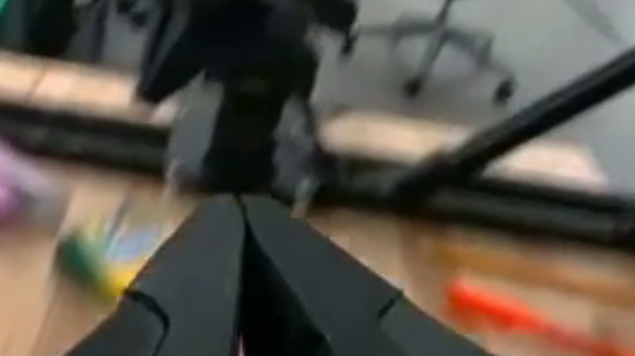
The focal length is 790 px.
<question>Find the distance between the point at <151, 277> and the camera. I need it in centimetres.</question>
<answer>7.7 cm</answer>
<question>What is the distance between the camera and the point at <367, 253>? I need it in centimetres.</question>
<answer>65.0 cm</answer>
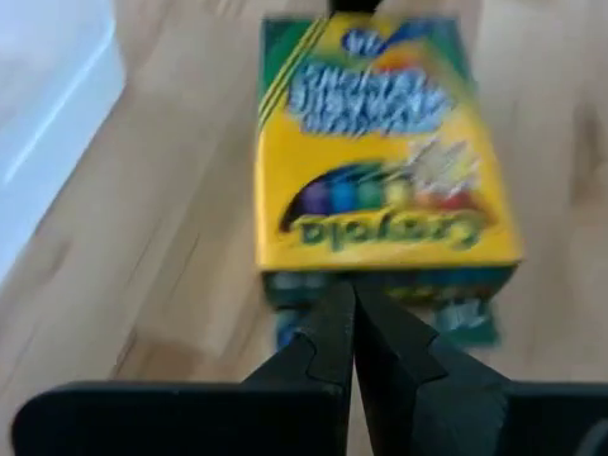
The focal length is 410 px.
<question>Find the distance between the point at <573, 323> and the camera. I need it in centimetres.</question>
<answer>13.5 cm</answer>
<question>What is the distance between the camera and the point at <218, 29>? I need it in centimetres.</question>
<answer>19.2 cm</answer>
